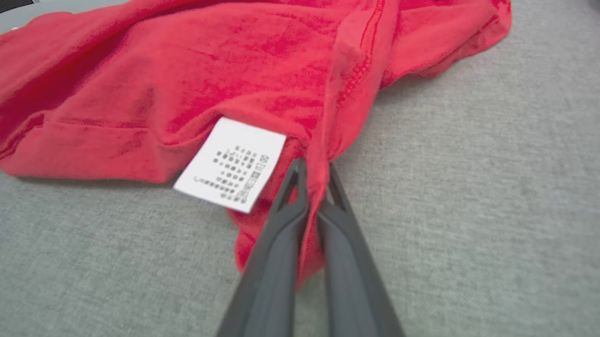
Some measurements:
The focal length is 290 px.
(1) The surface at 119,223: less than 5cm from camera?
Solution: Nope
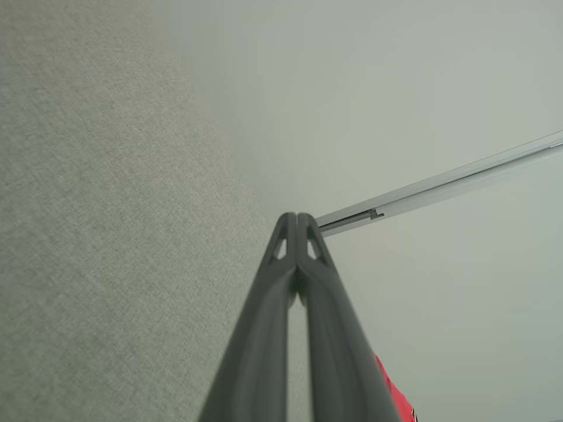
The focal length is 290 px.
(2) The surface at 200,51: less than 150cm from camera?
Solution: Yep
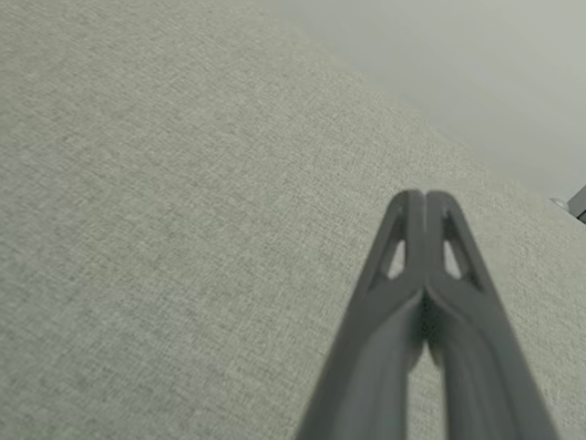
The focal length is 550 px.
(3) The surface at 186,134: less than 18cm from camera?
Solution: Nope
